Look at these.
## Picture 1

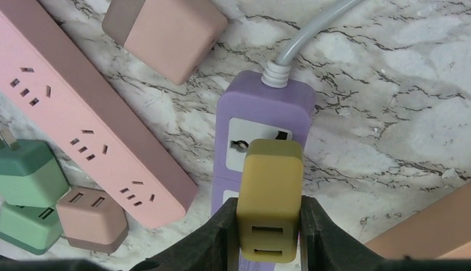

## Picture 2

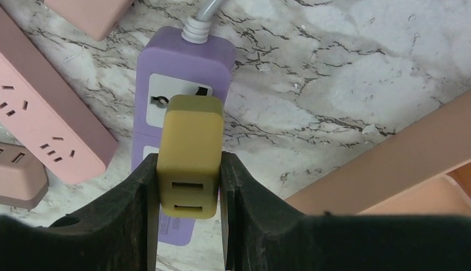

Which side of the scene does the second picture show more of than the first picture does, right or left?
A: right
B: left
A
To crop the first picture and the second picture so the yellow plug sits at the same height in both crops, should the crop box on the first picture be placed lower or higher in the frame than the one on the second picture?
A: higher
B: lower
B
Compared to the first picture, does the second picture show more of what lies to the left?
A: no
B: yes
A
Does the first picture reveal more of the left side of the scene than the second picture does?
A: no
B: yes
B
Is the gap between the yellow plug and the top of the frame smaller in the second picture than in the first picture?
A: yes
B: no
A
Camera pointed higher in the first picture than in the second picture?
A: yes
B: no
A
